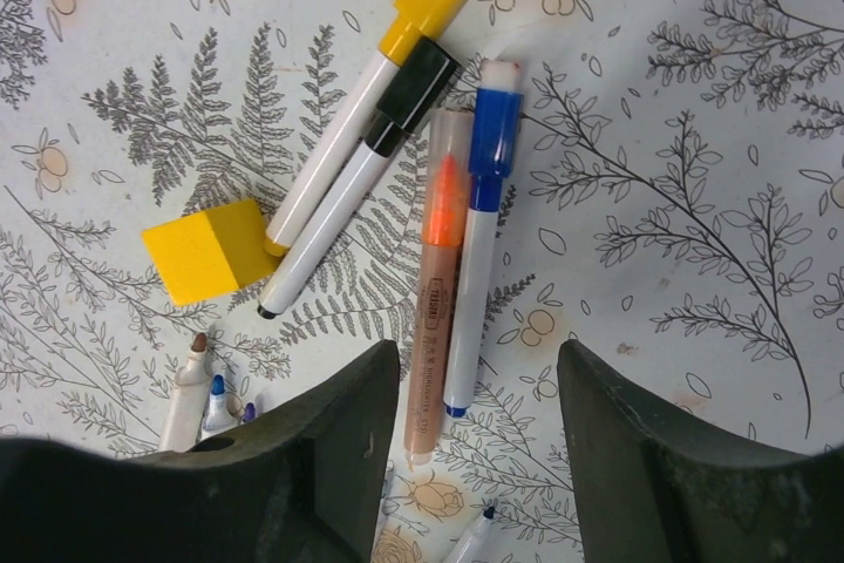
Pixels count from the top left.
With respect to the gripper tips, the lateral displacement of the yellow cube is 0.079 m left.
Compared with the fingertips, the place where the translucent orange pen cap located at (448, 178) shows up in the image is higher.
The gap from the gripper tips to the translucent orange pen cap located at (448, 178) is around 0.050 m.
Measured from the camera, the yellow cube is 0.149 m away.
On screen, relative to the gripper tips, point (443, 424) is lower.
